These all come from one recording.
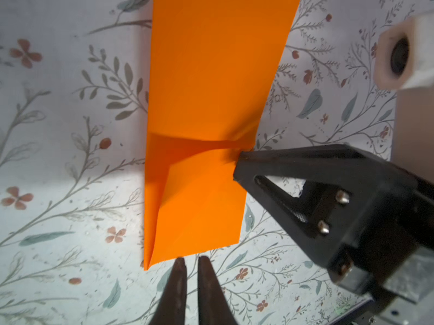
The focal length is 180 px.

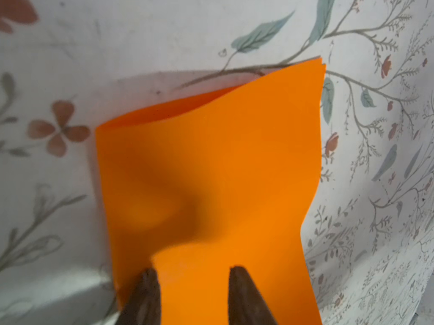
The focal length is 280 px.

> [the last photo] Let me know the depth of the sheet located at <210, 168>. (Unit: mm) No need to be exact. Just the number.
95
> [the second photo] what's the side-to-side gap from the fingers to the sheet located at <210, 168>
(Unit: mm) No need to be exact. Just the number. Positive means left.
-6
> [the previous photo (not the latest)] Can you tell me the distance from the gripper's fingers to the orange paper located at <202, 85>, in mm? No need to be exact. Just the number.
109
